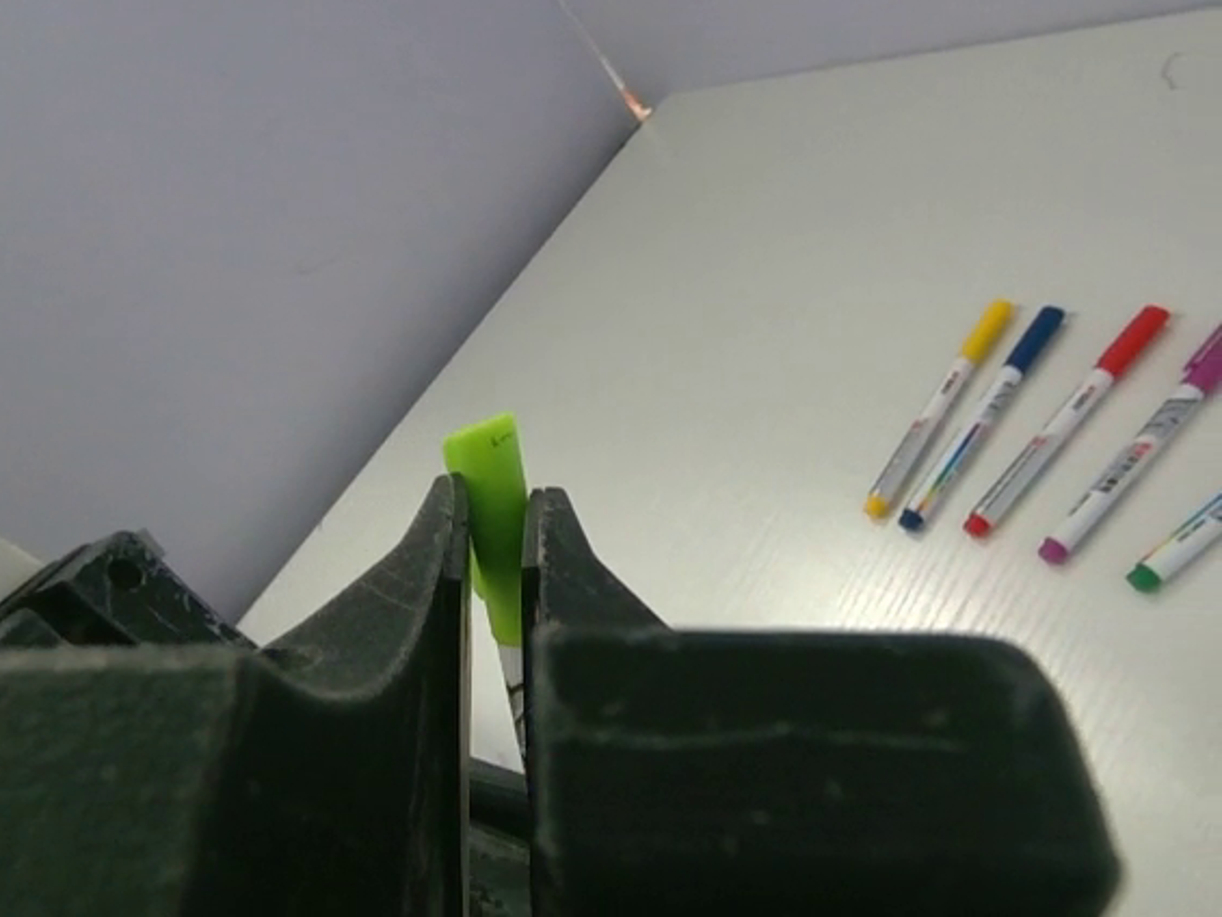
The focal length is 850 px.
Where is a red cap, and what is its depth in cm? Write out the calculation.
Position in the image: (1151, 319)
Endpoints: (1107, 370), (1161, 308)
Span in pixels = sqrt((1161 - 1107)^2 + (370 - 308)^2) = 82 px
True span ≈ 4.0 cm
Distance from the camera = focal length * true span / span in pixels = 850 * 4.0 / 82 = 41.5 cm
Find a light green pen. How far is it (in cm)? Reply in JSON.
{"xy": [479, 450], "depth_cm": 14.1}
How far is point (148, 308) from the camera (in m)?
0.69
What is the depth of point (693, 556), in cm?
48.1
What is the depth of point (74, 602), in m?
0.17
